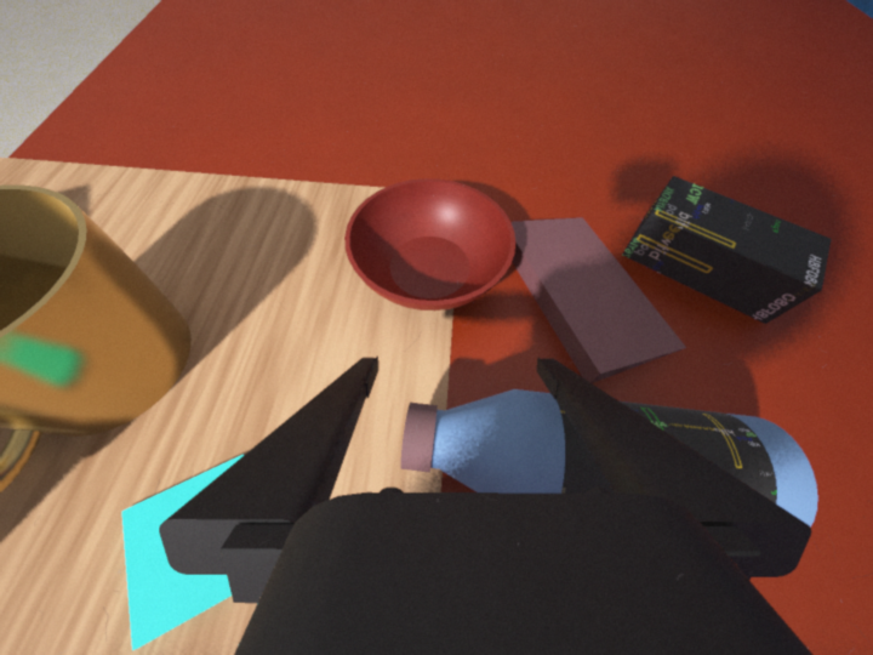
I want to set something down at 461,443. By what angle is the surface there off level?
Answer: ~28 degrees
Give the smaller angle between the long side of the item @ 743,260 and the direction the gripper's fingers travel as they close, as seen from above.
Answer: ~35 degrees
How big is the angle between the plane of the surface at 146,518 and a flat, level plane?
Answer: ~0 degrees
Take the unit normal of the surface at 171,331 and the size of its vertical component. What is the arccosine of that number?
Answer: ~85 degrees
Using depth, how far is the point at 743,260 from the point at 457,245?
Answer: ~176 millimeters
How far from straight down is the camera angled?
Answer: ~30 degrees
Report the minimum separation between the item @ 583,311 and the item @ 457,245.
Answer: ~11 millimeters
